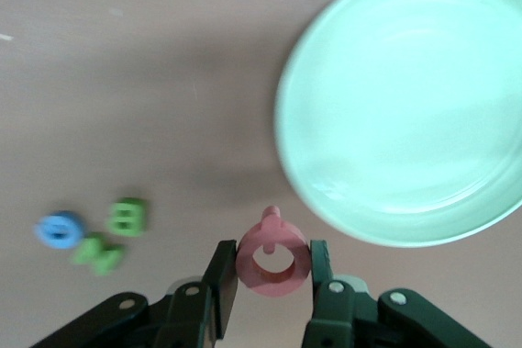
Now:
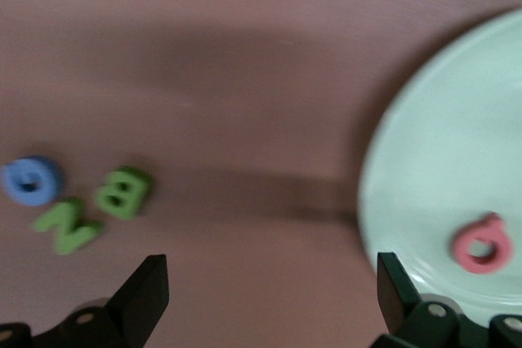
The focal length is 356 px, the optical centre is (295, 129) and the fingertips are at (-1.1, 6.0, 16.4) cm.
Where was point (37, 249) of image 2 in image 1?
[82, 278]
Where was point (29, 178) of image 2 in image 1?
[56, 228]
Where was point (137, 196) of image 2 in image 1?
[138, 216]
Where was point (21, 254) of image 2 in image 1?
[73, 285]
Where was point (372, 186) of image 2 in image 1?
[294, 158]
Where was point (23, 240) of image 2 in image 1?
[69, 274]
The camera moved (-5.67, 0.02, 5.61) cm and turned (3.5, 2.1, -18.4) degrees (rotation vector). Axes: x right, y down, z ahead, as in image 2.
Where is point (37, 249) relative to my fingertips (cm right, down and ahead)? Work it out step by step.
Same point in image 1: (82, 278)
Lens distortion: small
Corrected for the turn = (82, 278) rotated by (-3.5, -2.1, 18.4) degrees = (17, 226)
Disparity in y = 226 - 249 = -23 px
Pixels from centre = 226 - 129 = 97 px
Depth = (focal length · move down - pixels from centre · move ahead) / disparity = (356 · 0.02 - 97 · 5.61) / (-23) = (7.12 - 544.17) / (-23) = -537.05 / (-23) = 23.3 cm
Right of the camera ≈ -17.1 cm
Down from the camera ≈ 7.9 cm
From the fingertips = (right, down, depth) - fingertips = (-17.1, 7.9, 23.3) - (-1.1, 6.0, 16.4) = (-16.0, 1.9, 6.9) cm
Between the fingers? no
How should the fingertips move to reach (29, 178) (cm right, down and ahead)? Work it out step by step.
Same point in image 1: (56, 228)
Lens distortion: small
Corrected for the turn = (56, 228) rotated by (-3.5, -2.1, 18.4) degrees = (10, 168)
Disparity in x = 10 - 29 = -19 px
Pixels from centre = 10 - 295 = -285 px
Depth = (focal length · move right - pixels from centre · move ahead) / disparity = (356 · (-5.67) - (-285) · 5.61) / (-19) = (-2018.52 - (-1598.85)) / (-19) = -419.67 / (-19) = 22.1 cm
Right of the camera ≈ -16.8 cm
Down from the camera ≈ 3.0 cm
From the fingertips = (right, down, depth) - fingertips = (-16.8, 3.0, 22.1) - (-1.1, 6.0, 16.4) = (-15.7, -3.0, 5.7) cm
Between the fingers? no
